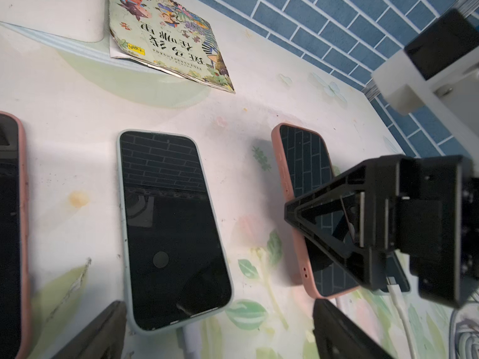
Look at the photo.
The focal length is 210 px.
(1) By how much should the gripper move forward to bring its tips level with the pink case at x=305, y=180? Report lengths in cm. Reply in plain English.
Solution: The forward distance from the fingertips along the gripper's pointing direction to the pink case at x=305, y=180 is 11.4 cm.
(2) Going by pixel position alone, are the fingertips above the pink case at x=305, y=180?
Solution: No.
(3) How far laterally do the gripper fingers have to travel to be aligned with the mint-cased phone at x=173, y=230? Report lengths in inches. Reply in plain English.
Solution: Relative to the jaws, the side-to-side position of the mint-cased phone at x=173, y=230 is 1.4 in left.
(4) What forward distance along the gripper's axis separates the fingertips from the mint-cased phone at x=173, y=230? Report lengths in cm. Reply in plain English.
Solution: The approach depth from the fingertips to the mint-cased phone at x=173, y=230 is about 6.6 cm.
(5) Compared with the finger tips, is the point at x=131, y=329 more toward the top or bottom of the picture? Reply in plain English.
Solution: The point at x=131, y=329 is closer to the bottom edge than the finger tips.
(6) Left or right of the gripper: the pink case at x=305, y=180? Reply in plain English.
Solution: To reach the pink case at x=305, y=180, the hand has to go right.
